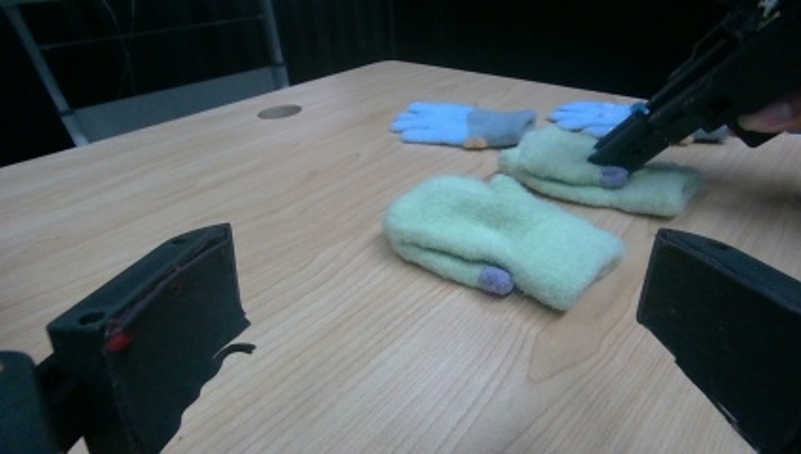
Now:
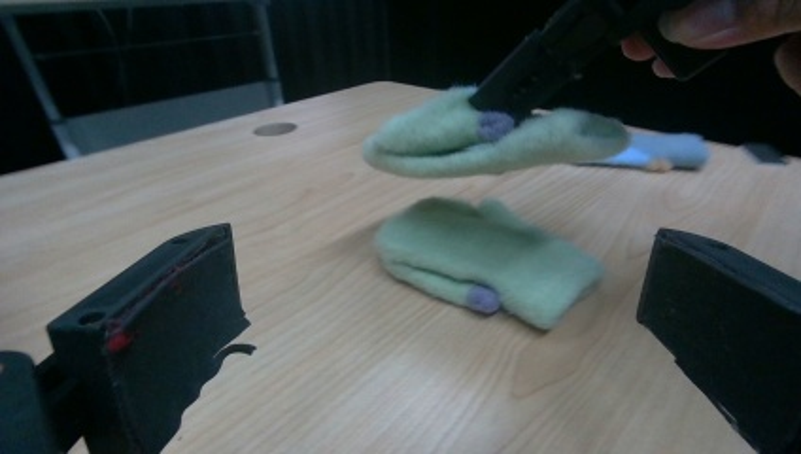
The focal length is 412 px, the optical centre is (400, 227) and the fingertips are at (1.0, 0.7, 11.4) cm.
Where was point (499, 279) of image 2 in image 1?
[513, 258]
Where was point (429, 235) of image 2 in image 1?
[439, 214]
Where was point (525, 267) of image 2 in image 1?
[540, 245]
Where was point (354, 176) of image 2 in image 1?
[360, 157]
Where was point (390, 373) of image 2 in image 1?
[400, 357]
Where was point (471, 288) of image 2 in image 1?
[484, 269]
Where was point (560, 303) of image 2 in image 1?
[577, 283]
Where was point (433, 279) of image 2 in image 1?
[444, 259]
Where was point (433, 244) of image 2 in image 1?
[443, 224]
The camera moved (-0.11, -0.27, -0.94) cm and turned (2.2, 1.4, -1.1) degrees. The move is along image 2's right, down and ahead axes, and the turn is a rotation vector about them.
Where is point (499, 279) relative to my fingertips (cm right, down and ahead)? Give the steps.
Same point in image 1: (513, 258)
Lens distortion: small
With the camera's turn undone = (513, 258) rotated by (-2.2, -1.4, 1.1) degrees = (502, 276)
Disparity in x = 502 - 499 = 3 px, too small to triangulate
Depth by eye ≈ 20.1 cm
Right of the camera = (x - centre x) * depth / focal length = (499 - 400) * 20.1 / 412 = 4.8 cm
Down from the camera = (y - centre y) * depth / focal length = (279 - 227) * 20.1 / 412 = 2.5 cm
Offset = (right, down, depth) - fingertips = (4.8, 2.5, 20.1) - (1.0, 0.7, 11.4) = (3.8, 1.8, 8.7) cm
If I closed now, would that point be between the fingertips? no
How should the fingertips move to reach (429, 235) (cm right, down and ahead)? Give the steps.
Same point in image 1: (439, 214)
Lens distortion: small
With the camera's turn undone = (439, 214) rotated by (-2.2, -1.4, 1.1) degrees = (429, 230)
Disparity in y = 230 - 235 = -5 px, too small to triangulate
Depth by eye ≈ 23.3 cm
Right of the camera = (x - centre x) * depth / focal length = (429 - 400) * 23.3 / 412 = 1.6 cm
Down from the camera = (y - centre y) * depth / focal length = (235 - 227) * 23.3 / 412 = 0.5 cm
Offset = (right, down, depth) - fingertips = (1.6, 0.5, 23.3) - (1.0, 0.7, 11.4) = (0.6, -0.2, 11.9) cm
If I closed now, would that point be between the fingertips? no
